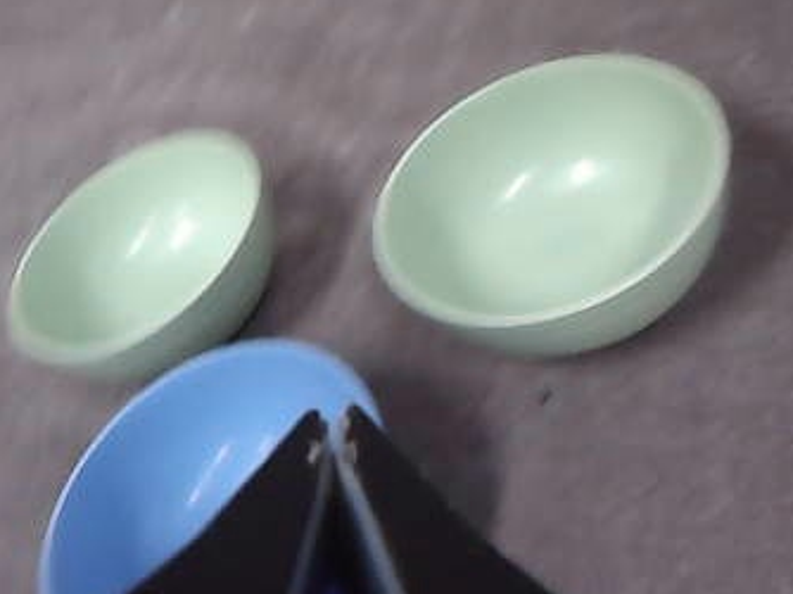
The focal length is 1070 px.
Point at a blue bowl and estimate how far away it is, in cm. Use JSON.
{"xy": [169, 488], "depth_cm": 42.9}
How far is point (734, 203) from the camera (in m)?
0.425
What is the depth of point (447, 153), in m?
0.457
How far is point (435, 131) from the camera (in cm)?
45.4
